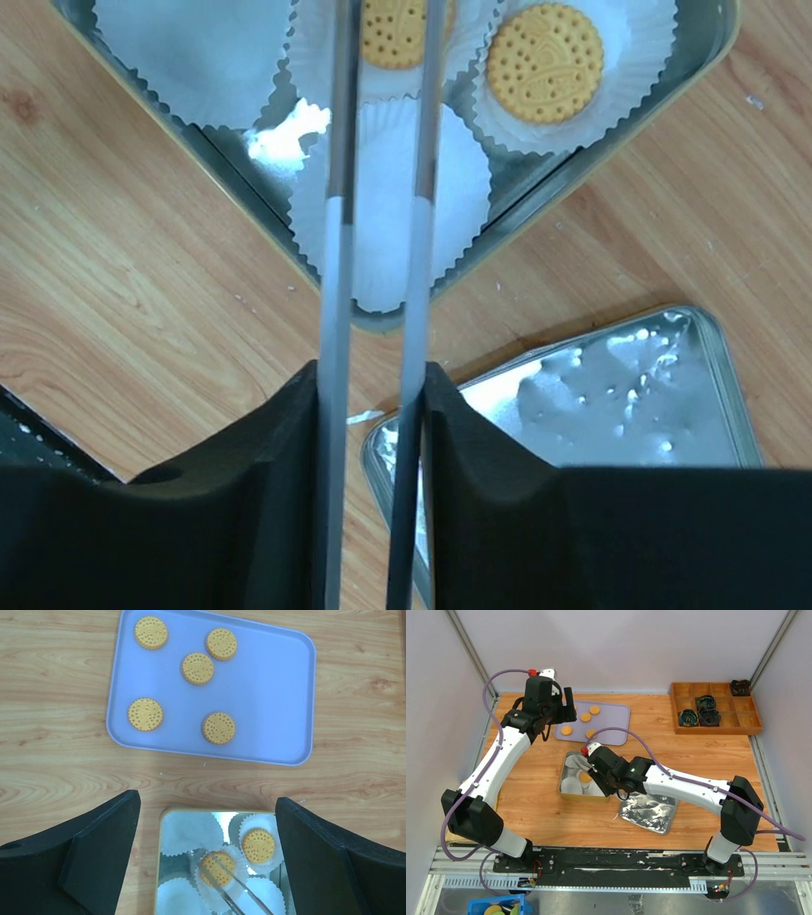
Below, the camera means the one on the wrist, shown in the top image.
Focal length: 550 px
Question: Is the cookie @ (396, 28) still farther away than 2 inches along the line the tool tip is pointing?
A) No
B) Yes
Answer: B) Yes

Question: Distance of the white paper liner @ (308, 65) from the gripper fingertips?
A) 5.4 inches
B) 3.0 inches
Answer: A) 5.4 inches

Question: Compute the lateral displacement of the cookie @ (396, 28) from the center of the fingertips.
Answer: 0.2 inches to the right

